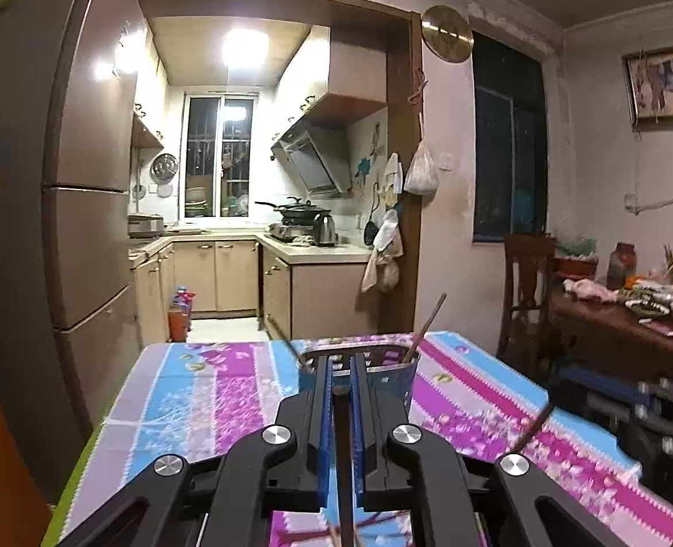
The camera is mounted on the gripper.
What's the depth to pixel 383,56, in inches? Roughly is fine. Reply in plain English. Pixel 383,56 is at a depth of 69 inches.
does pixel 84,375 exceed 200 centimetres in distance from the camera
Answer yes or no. No
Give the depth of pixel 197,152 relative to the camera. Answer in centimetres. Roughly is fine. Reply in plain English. In this image, the depth of pixel 197,152 is roughly 330 centimetres.
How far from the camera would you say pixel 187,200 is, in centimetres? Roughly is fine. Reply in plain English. In camera coordinates, pixel 187,200 has a depth of 335 centimetres.
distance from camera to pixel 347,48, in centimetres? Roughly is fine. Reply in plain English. The estimated depth of pixel 347,48 from the camera is 168 centimetres.
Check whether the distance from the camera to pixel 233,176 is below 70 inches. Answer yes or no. No
